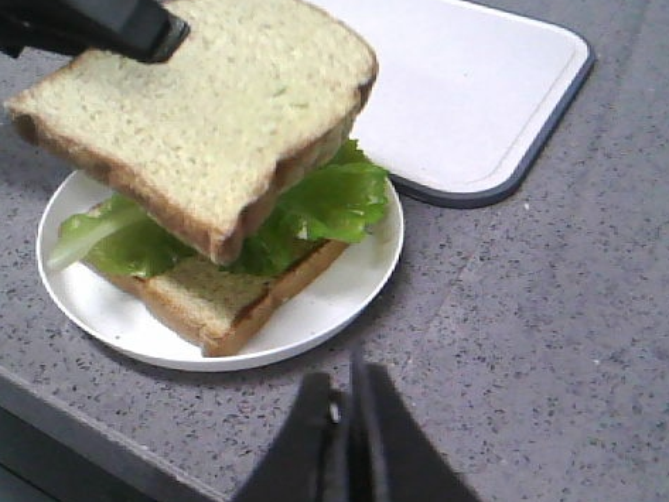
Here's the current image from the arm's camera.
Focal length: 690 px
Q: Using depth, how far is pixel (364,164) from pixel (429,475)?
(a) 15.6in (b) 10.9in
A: b
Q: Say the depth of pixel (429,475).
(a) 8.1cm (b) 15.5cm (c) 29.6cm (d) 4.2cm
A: a
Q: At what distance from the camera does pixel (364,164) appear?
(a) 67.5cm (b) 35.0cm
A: b
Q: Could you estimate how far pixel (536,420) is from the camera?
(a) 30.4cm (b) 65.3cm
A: a
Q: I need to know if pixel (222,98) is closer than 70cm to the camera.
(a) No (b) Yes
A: b
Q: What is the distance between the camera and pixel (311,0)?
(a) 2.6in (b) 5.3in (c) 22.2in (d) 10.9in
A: c
